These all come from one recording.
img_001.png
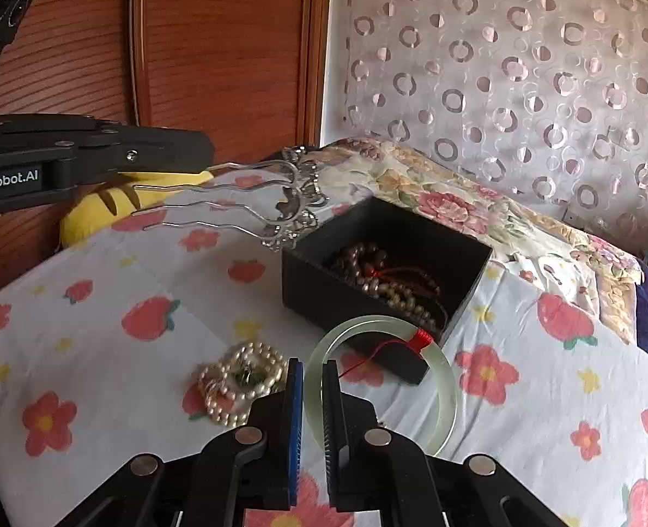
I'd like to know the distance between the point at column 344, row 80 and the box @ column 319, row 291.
223.9 cm
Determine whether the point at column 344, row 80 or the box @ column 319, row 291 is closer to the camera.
the box @ column 319, row 291
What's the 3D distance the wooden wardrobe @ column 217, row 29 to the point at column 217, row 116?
29.2 cm
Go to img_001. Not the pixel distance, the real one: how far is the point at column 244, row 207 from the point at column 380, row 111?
195.1 cm
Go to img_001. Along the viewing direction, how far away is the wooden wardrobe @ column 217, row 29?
79.4 cm
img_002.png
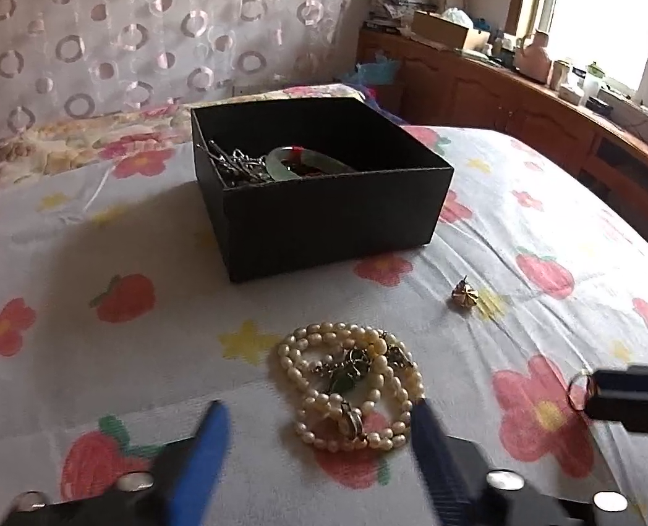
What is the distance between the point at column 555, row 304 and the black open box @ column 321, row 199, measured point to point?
16.2 cm
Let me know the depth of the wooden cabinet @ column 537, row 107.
121.7 cm
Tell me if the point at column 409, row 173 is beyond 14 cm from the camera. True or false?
true
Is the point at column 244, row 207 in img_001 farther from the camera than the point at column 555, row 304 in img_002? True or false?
true
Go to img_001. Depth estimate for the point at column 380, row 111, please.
205.3 cm
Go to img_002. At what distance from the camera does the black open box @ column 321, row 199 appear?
18.0 cm
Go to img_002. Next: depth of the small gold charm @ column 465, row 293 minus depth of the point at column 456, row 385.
4.0 cm
